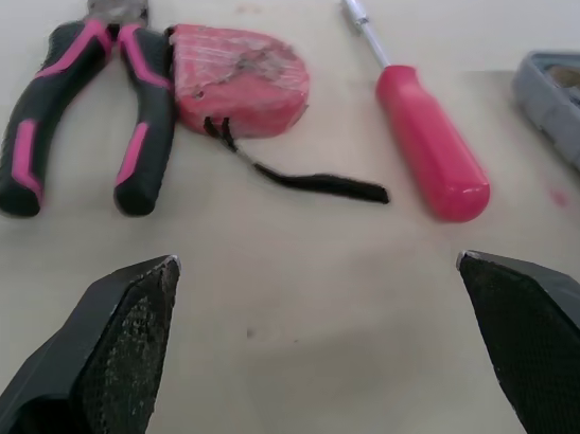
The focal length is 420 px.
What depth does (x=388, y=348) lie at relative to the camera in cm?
11.4

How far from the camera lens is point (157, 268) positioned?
90 millimetres

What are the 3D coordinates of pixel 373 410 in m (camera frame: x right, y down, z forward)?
(0.021, 0.049, 0.104)

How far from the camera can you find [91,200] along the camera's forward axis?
132 millimetres

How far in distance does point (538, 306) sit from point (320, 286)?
0.065 m

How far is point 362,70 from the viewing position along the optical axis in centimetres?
20.9

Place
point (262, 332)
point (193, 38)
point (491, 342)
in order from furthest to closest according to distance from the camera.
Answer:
point (193, 38)
point (262, 332)
point (491, 342)

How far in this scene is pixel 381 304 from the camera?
125 millimetres

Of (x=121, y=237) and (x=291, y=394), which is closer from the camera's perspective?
(x=291, y=394)

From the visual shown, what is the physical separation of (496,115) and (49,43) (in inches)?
7.93

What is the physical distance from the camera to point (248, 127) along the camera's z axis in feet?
0.537

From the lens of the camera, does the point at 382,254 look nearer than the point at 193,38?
Yes

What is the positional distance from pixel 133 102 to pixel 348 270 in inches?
4.18

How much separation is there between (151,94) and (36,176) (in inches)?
1.96

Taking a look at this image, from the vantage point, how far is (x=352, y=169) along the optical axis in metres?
0.163

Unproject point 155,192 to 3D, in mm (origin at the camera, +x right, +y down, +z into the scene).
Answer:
(-43, -8, 133)

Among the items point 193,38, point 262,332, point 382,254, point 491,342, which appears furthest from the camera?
point 193,38

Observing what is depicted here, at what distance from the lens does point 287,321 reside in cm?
11.8

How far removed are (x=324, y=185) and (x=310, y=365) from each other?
0.221 ft

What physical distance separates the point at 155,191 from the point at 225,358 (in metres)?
0.059

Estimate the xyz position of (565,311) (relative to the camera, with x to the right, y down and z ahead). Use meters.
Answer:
(0.044, 0.015, 0.066)

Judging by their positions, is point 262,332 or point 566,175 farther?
point 566,175

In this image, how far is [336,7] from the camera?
0.820 feet
